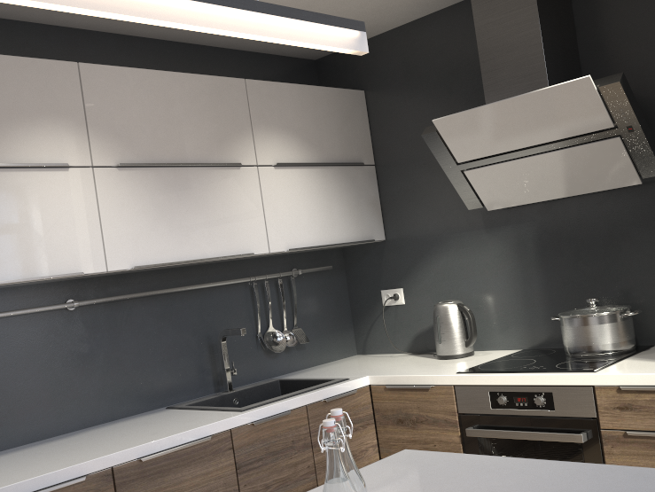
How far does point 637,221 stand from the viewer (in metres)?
3.22

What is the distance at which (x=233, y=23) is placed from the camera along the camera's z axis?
1.27 m

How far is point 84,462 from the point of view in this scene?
2481mm

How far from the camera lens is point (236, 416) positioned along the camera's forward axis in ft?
9.63

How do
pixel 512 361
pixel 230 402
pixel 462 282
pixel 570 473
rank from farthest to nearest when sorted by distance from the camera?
pixel 462 282, pixel 230 402, pixel 512 361, pixel 570 473

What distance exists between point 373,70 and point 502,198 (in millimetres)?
1062

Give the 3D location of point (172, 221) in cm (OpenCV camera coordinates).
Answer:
(-63, -10, 318)

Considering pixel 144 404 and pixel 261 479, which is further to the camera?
pixel 144 404

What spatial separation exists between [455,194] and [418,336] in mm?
761

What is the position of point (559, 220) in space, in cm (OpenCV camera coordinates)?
(102, -11, 345)

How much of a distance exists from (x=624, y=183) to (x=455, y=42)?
43.1 inches

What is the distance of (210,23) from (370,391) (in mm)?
2517

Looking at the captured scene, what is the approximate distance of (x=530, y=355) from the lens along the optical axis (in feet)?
11.1

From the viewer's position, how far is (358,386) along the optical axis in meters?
3.43

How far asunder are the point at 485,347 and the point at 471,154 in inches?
37.8

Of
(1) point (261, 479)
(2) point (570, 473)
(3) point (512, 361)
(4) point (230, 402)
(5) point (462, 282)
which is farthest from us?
(5) point (462, 282)

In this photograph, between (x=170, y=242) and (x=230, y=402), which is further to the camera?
(x=230, y=402)

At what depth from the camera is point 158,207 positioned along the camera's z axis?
3136 mm

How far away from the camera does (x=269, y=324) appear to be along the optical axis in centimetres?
387

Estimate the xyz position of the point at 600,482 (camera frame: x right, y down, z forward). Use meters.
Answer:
(0.55, 0.48, 1.57)

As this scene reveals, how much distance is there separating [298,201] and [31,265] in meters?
1.35

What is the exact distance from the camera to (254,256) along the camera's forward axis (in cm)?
363

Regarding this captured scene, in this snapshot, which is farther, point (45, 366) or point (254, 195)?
point (254, 195)
